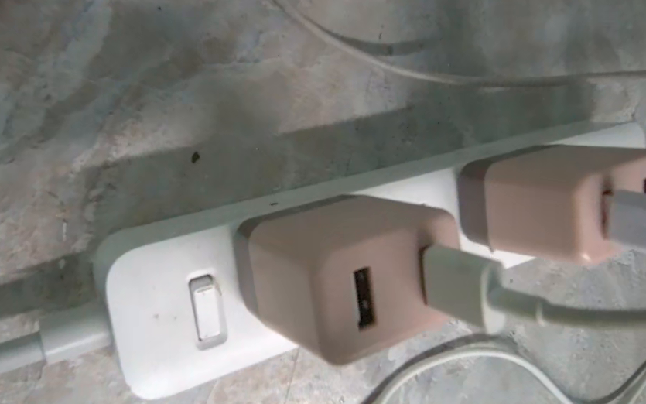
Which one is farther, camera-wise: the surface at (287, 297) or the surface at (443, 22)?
the surface at (443, 22)
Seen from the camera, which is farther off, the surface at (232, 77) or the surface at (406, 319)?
the surface at (232, 77)
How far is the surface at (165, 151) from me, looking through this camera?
about 15.5cm
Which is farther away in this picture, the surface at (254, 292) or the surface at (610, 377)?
the surface at (610, 377)
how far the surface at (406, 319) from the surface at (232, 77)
about 9.1cm
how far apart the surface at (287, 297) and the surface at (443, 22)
about 13.1cm
